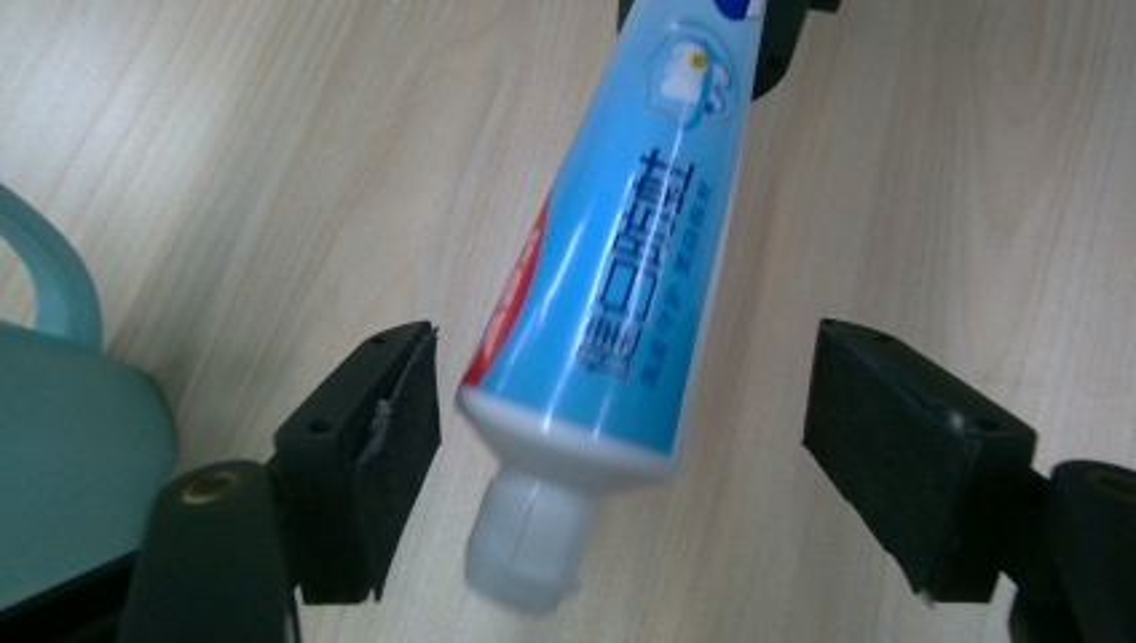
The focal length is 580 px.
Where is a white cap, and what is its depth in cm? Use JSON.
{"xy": [529, 545], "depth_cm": 8.1}
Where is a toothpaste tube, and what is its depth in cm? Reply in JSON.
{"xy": [622, 255], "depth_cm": 8.1}
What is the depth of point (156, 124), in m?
0.20
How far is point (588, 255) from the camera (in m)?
0.08
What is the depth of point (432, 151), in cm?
19.2
